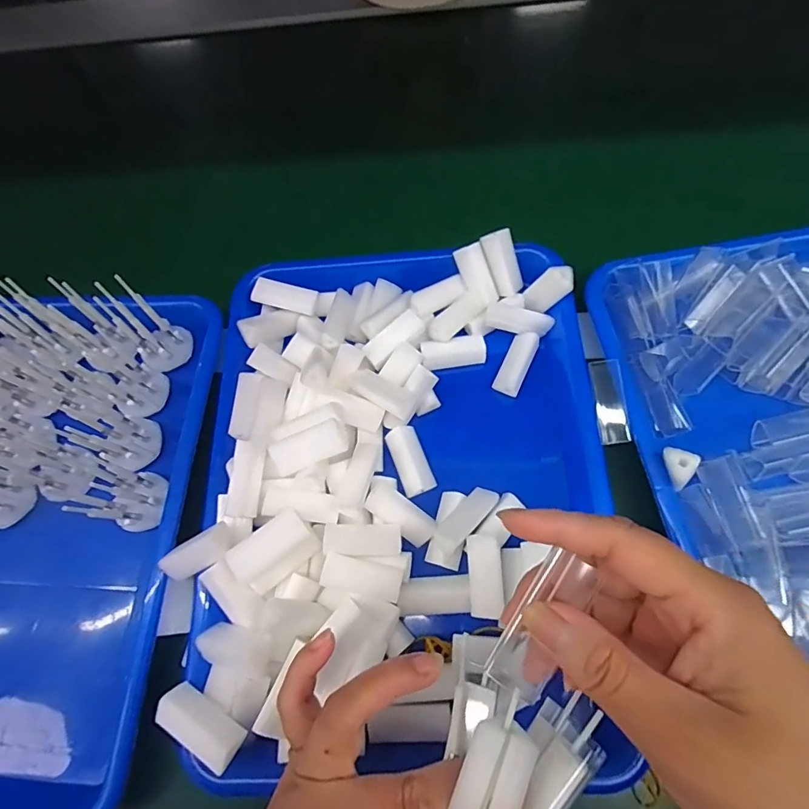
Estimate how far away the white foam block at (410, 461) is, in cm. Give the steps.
Edges: (395, 427), (422, 493)
Physical size ≈ 4.8 cm
Size in the image = √((422 − 395)² + (493 − 427)²) = 71 px
Focal length ≈ 470 px
Distance from the camera = focal length × physical size ÷ size in the image = 470 × 4.8 ÷ 71 = 31.8 cm
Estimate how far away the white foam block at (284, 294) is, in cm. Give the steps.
Edges: (253, 288), (316, 304)
Physical size ≈ 4.9 cm
Size in the image = √((316 − 253)² + (304 − 288)²) = 65 px
Distance from the camera = focal length × physical size ÷ size in the image = 470 × 4.9 ÷ 65 = 35.4 cm
